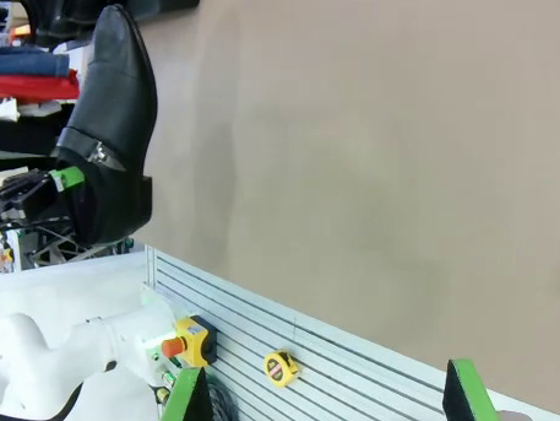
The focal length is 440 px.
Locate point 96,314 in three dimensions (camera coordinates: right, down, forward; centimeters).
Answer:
(-89.6, 48.5, 198.8)

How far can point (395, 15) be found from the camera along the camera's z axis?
0.36 metres

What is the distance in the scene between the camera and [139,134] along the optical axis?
0.47 meters

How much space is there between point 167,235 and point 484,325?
49.9 cm

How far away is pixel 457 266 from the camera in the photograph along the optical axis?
337 mm

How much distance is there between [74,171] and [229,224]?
20.2 centimetres

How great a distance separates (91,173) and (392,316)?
0.34 metres

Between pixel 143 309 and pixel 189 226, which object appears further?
pixel 143 309

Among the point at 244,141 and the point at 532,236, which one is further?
the point at 244,141

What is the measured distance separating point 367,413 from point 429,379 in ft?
0.44

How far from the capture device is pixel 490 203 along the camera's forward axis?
0.31m

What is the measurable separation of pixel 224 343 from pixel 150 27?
1.963 feet

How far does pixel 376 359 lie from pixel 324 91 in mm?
364

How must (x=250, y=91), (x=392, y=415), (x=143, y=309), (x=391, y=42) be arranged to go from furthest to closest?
(x=143, y=309) > (x=392, y=415) > (x=250, y=91) > (x=391, y=42)

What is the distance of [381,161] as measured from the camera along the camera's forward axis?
1.260 ft

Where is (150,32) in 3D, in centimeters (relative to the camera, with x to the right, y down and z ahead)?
(-21.9, -29.7, 68.3)

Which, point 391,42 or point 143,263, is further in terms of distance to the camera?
point 143,263

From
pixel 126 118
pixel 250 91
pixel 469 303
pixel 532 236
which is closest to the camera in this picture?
pixel 532 236

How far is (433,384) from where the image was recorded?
1.673 ft

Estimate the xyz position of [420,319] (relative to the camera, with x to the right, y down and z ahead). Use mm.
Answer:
(122, 94, 365)

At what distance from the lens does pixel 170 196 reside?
0.66 metres

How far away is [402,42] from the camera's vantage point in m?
0.35

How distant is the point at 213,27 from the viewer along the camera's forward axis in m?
0.55
